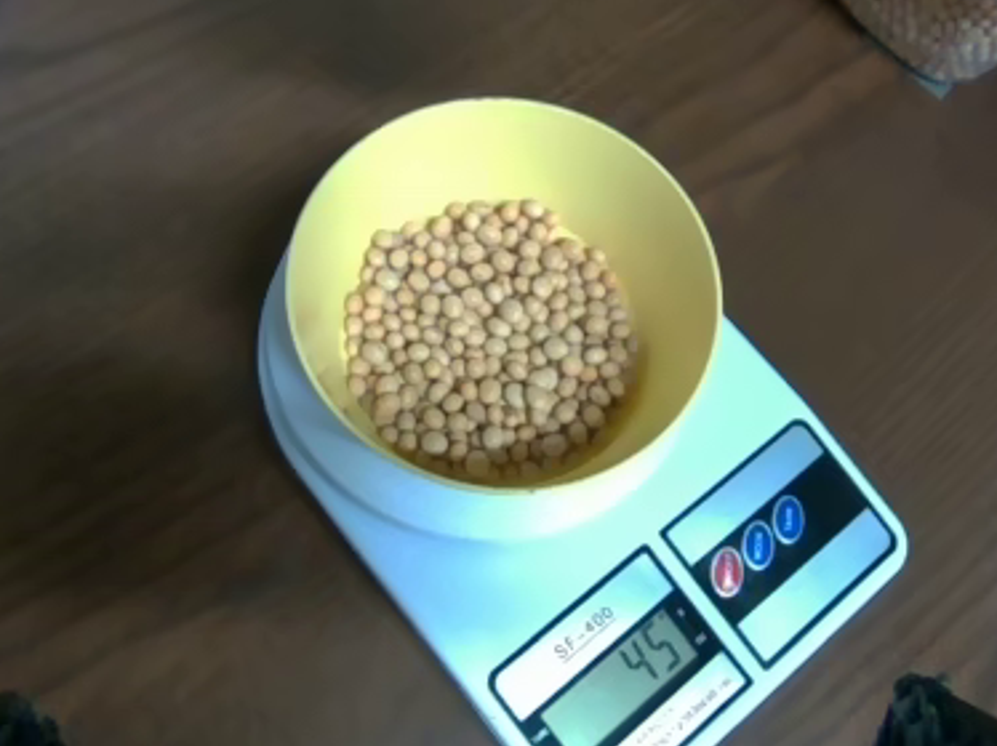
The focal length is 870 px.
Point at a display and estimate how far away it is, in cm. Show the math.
Position in the image: (654, 654)
Edges: (557, 738), (680, 631)
Apparent size = √((680 - 557)² + (738 - 631)²) = 163 px
Real size ≈ 5.1 cm
Distance from the camera = focal length × real size / apparent size = 870 × 5.1 / 163 = 27.2 cm
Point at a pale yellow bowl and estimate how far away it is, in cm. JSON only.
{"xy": [470, 147], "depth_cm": 26.6}
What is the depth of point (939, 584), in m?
0.307
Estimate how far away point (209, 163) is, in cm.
33.6
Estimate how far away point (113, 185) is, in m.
0.330
